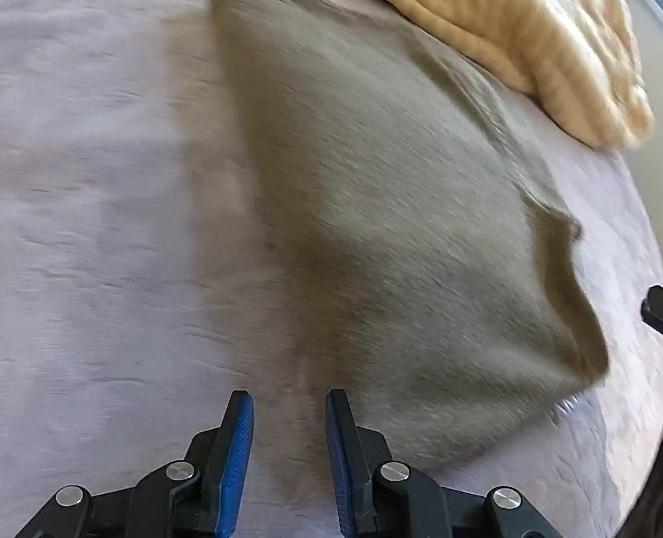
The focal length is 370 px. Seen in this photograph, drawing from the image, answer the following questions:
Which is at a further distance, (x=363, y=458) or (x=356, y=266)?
(x=356, y=266)

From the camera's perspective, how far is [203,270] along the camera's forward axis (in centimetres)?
15.6

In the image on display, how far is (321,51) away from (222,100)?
0.069 meters

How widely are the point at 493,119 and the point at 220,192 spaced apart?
0.650ft

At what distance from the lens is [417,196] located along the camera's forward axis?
182mm

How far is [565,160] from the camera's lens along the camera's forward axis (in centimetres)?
33.3

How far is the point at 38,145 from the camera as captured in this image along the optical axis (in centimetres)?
13.5

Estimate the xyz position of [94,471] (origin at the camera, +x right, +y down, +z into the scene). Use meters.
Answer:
(-0.096, 0.082, 0.109)

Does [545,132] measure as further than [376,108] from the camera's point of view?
Yes

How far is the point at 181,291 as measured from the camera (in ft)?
0.493

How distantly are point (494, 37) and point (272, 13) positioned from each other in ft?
0.779

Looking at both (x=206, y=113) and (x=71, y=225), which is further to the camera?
(x=206, y=113)

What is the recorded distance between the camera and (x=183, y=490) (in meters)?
0.063

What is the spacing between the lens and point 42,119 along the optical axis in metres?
0.138

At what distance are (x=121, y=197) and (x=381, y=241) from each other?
0.124 meters

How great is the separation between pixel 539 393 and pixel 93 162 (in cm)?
26.7

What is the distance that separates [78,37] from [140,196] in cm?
14.0

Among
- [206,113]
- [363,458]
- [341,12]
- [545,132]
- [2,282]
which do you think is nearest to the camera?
[363,458]

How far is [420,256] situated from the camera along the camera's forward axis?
0.172m

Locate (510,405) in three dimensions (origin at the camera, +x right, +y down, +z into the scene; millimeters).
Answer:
(96, 69, 167)

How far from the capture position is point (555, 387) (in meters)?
0.184

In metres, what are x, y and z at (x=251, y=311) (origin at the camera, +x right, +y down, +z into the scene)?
(-0.035, 0.019, 0.155)

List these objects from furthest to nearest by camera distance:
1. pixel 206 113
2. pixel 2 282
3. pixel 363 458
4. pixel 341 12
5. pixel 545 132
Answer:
pixel 545 132 → pixel 341 12 → pixel 206 113 → pixel 2 282 → pixel 363 458
